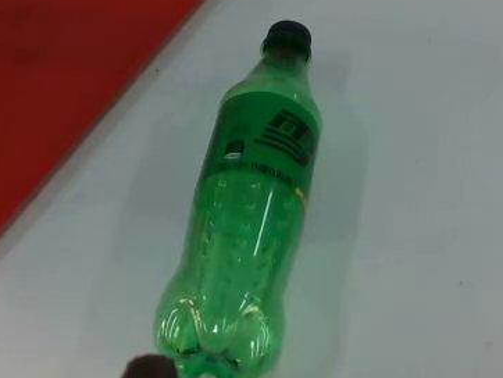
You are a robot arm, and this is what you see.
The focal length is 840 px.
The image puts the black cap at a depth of 0.530 meters.
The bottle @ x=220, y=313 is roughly 0.058 meters across.
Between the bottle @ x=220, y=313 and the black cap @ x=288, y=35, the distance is 0.206 meters.
